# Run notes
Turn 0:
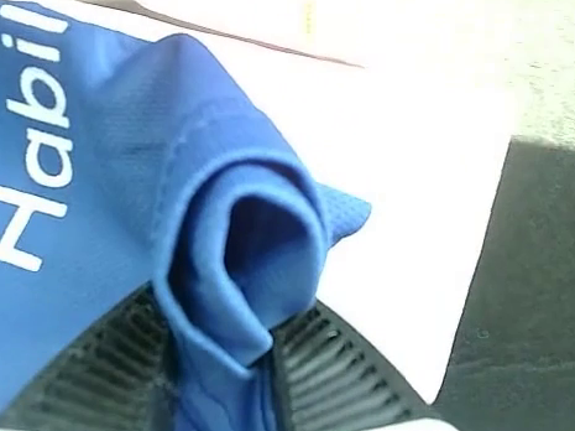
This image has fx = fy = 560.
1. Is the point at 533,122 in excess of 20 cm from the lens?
Yes
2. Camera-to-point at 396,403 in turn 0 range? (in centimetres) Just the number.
9.0
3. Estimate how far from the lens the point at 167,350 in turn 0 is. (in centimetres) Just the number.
10.2
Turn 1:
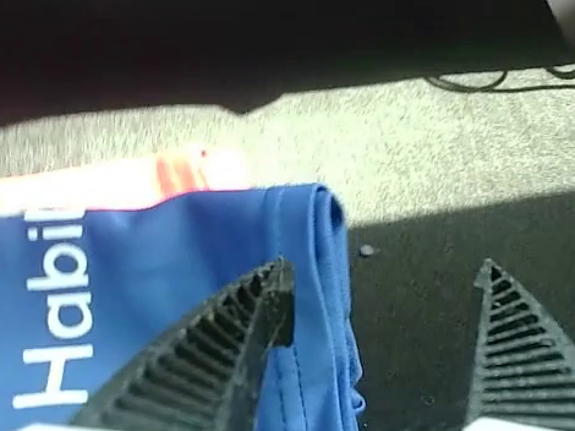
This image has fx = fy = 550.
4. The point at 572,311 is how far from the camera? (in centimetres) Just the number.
31.8
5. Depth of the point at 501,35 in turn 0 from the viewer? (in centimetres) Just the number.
29.0
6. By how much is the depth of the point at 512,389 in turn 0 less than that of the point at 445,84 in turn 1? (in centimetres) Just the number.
4.9
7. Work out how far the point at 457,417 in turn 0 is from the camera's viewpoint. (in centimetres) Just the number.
28.6
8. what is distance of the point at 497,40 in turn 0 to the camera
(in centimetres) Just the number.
29.0
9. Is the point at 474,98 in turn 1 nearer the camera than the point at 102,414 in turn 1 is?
No
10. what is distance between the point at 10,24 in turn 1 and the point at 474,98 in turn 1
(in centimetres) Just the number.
27.1
